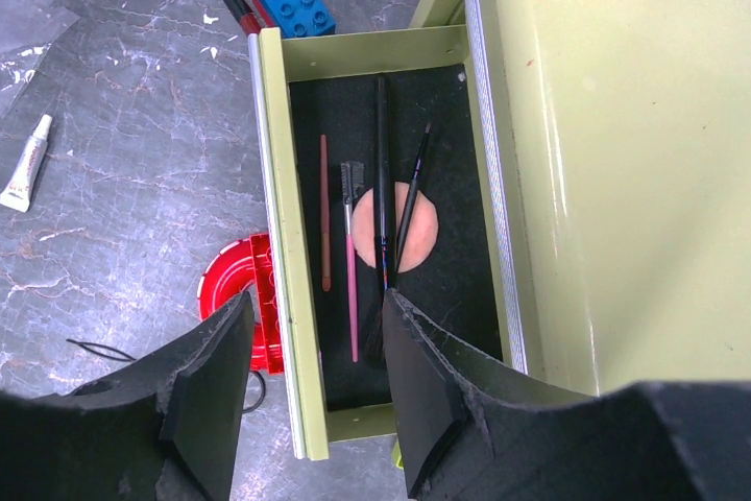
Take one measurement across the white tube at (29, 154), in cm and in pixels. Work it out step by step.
Physical size ~ 7.1 cm
Endpoints: (12, 208), (43, 115)
Size in pixels = sqrt((43 - 12)**2 + (208 - 115)**2) = 98 px
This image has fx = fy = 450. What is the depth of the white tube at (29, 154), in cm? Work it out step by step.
Distance = focal length * physical size / size in pixels = 450 * 7.1 / 98 = 32.6 cm
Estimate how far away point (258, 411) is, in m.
0.32
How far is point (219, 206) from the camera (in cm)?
32.9
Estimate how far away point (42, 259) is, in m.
0.32
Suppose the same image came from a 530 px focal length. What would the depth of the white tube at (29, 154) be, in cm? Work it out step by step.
Distance = focal length * physical size / size in pixels = 530 * 7.1 / 98 = 38.4 cm
